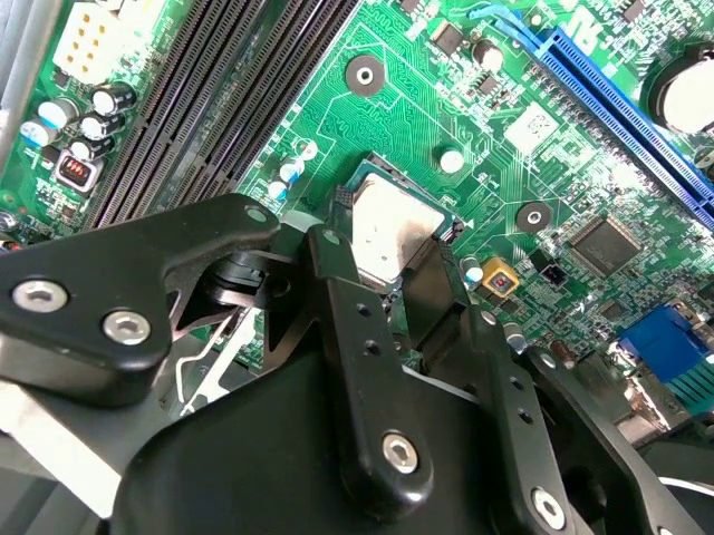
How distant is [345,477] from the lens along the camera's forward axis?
2.47 inches

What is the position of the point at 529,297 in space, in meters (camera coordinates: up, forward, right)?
(-0.012, 0.170, 0.067)

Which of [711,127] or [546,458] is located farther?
[711,127]

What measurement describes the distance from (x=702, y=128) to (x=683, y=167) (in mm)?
12

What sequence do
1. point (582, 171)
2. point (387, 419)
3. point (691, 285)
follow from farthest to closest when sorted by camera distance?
point (691, 285)
point (582, 171)
point (387, 419)

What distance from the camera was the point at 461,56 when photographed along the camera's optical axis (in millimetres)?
128

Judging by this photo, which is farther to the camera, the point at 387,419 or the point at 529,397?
the point at 529,397

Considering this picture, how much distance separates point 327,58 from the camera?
130 mm

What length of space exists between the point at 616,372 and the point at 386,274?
0.102 metres

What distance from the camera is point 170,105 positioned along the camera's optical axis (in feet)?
0.434

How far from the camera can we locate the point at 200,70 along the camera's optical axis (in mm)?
128

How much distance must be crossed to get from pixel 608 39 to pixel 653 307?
0.338 ft

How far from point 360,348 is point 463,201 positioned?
88mm

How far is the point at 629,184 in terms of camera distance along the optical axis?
146 millimetres

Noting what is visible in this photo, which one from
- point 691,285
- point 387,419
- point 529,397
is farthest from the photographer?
point 691,285

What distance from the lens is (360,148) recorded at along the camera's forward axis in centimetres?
14.3

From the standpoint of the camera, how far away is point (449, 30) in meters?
0.123

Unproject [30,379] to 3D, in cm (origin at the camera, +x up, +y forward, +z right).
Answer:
(-1.6, 6.0, -4.5)

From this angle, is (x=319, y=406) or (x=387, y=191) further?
(x=387, y=191)

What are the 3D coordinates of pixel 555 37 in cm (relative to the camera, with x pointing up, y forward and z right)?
(6.1, 11.6, 5.3)

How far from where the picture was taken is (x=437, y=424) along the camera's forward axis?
82mm

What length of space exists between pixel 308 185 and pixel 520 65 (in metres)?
0.075

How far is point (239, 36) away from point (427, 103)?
58 millimetres
